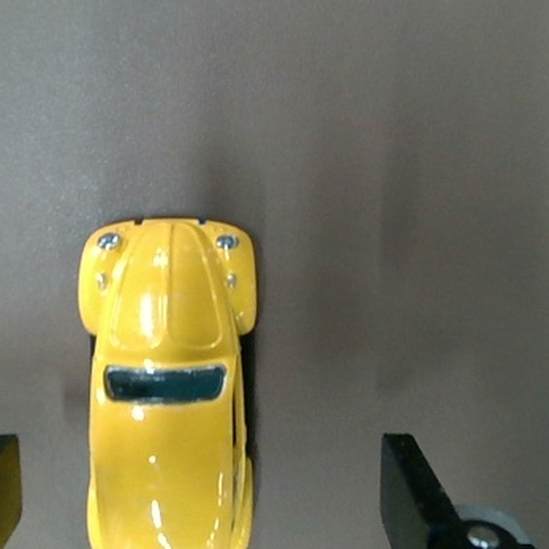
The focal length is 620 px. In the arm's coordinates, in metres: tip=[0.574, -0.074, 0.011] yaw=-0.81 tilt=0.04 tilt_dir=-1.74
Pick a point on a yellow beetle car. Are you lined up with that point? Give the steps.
Yellow beetle car: at (165, 405)
Where the gripper would land: (202, 445)
Offset right in the picture ≈ -0.008 m
Offset up in the picture ≈ 0.016 m
Picture right, in the arm's axes = (cos(yaw), sin(yaw)) = (cos(-0.81), sin(-0.81)) = (0.689, -0.724)
Picture up, in the arm's axes = (-sin(yaw), cos(yaw)) = (0.724, 0.689)
Move = offset right * picture right + offset up * picture up = -0.008 * (0.689, -0.724) + 0.016 * (0.724, 0.689) = (0.006, 0.017) m
New position = tip + move = (0.574, -0.074) + (0.006, 0.017) = (0.580, -0.057) m
Length of the move = sqrt(0.006^2 + 0.017^2) = 0.018 m
Lined up (within 0.02 m)? 0.018 < 0.02, so yes
